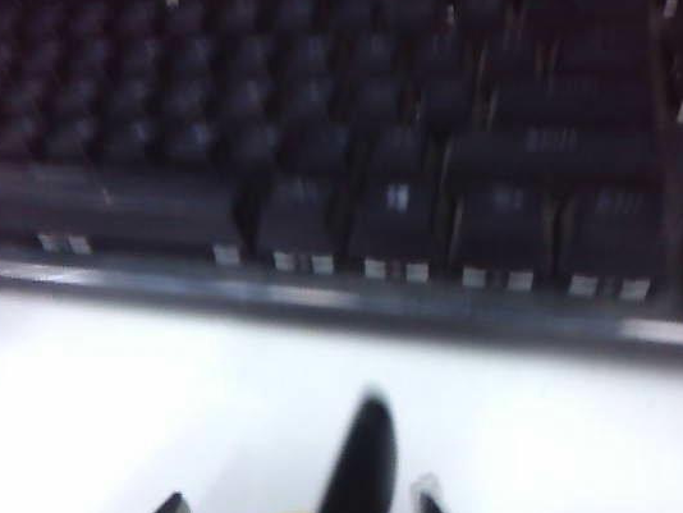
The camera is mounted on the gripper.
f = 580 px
> How far away does pixel <679, 146> sit from the point where this was shot?
~5.3 inches.
> Is it pixel <193, 316> or pixel <356, 164> that's closer to the camera?
Pixel <356, 164>.
> Say whether pixel <632, 265> is located less than 2 inches from the camera that shot this. (Y/N)
N.
> Please tell me the depth of pixel <631, 17> as seen from the camera.
~6.0 inches.
> please estimate depth for pixel <467, 47>
~6.2 inches.
